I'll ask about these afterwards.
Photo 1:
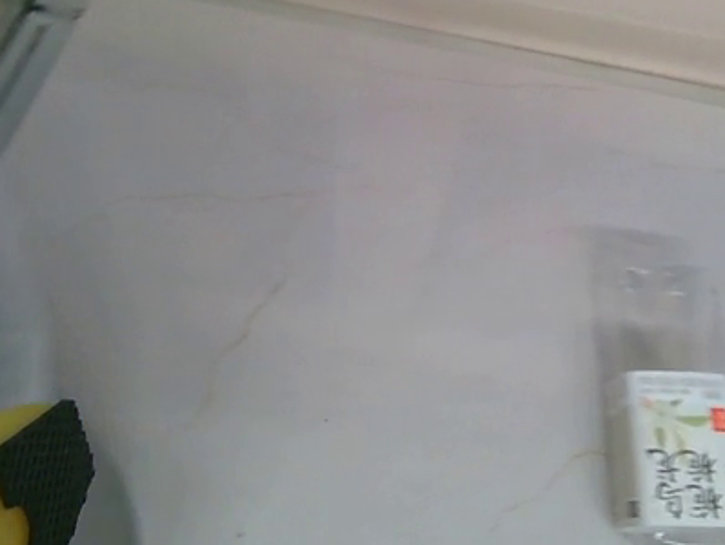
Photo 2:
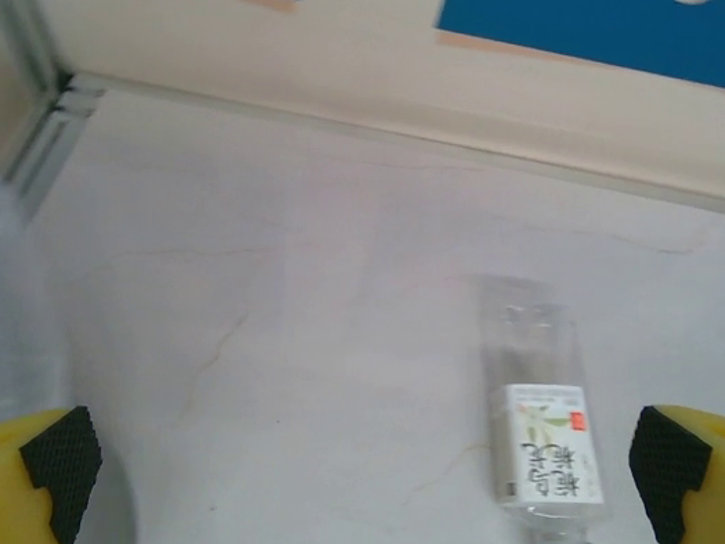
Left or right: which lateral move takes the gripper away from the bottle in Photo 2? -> left
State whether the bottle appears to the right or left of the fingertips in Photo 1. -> right
